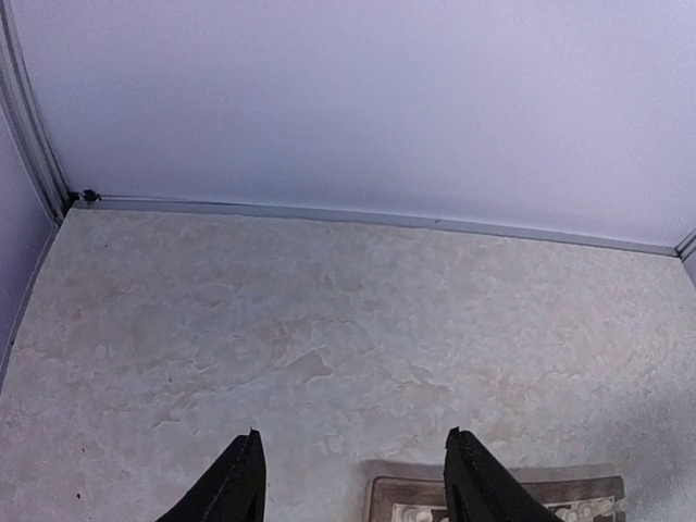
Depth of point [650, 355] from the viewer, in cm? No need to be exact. 44cm
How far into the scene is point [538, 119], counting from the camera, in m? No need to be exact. 0.41m
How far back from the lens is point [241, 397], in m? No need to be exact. 0.33m
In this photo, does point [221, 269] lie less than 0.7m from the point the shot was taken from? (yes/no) Yes
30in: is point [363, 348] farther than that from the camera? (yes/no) No
